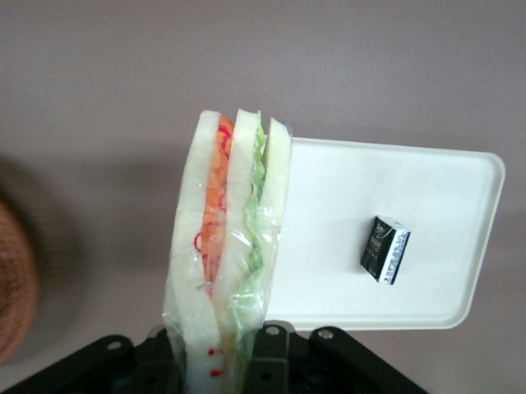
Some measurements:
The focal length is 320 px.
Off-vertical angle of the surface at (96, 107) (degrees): 90°
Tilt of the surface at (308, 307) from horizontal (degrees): 1°
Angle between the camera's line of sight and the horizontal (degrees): 76°
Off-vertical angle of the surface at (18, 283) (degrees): 80°
